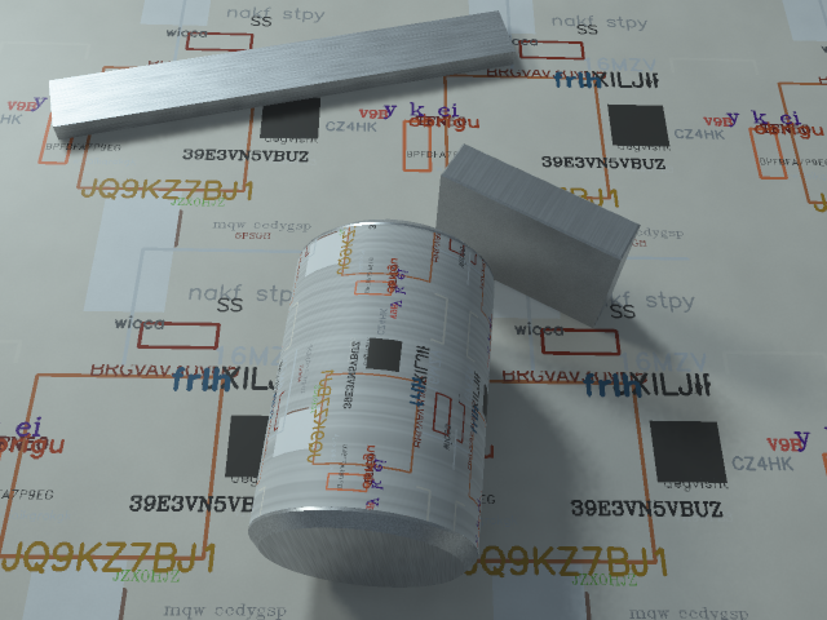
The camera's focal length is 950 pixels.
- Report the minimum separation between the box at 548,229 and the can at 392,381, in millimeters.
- 24 mm
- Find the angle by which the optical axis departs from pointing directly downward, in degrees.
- 30 deg
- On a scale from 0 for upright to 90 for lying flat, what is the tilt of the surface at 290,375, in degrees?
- 36 deg
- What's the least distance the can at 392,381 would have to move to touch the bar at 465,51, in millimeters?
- 115 mm
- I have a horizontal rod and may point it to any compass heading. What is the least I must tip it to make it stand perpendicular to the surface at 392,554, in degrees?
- 0 deg
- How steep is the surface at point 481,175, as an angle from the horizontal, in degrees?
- 0 deg
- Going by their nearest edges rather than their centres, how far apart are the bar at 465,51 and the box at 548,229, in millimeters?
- 83 mm
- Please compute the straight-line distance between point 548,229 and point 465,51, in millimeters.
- 140 mm
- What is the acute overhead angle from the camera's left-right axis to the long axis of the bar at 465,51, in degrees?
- 14 deg
